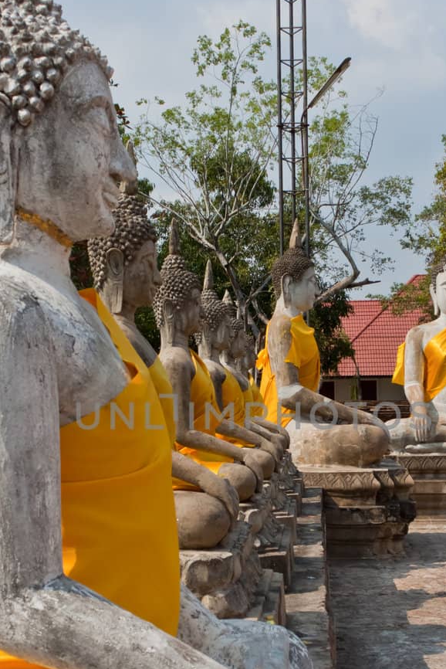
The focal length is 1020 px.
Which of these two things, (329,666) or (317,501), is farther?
(317,501)

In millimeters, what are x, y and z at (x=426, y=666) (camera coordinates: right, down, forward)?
(964, 1570, 4730)

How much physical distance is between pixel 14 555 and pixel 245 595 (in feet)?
7.25

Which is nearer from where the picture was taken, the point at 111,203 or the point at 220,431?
the point at 111,203

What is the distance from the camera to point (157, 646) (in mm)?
1552

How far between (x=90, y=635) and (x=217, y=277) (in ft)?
74.9

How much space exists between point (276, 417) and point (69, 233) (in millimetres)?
7095

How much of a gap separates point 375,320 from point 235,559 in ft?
101

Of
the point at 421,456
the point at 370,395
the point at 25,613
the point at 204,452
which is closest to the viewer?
the point at 25,613

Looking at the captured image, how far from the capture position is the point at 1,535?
1586 millimetres

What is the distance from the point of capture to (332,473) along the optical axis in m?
8.18

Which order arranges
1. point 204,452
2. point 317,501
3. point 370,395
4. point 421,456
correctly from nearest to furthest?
point 204,452 < point 317,501 < point 421,456 < point 370,395

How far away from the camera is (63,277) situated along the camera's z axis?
1.94 meters

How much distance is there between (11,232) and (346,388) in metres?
31.0

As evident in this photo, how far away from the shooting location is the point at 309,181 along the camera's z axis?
2404cm

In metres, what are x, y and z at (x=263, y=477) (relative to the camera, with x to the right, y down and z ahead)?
(0.22, 0.76, 5.42)

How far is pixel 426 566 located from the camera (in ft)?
24.7

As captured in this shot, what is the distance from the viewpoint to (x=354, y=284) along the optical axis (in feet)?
75.5

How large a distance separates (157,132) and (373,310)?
13.1m

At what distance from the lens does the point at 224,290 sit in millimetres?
24719

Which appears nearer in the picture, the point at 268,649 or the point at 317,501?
the point at 268,649

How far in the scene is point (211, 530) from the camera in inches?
138

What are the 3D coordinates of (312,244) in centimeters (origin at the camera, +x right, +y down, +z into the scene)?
(206, -206, 2379)
